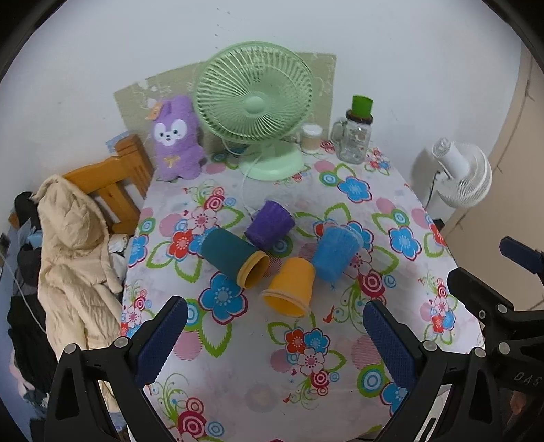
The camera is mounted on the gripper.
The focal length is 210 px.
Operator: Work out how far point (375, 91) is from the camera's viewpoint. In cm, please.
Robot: It's about 50.9 centimetres away.
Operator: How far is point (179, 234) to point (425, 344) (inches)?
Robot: Estimated: 17.7 inches.
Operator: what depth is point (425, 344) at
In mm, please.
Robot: Point (425, 344) sits about 58 millimetres away.
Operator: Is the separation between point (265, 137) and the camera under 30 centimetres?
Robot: no
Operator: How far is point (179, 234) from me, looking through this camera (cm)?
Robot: Point (179, 234) sits about 42.4 centimetres away.
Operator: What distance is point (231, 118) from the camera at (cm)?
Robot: That's 34.4 centimetres.
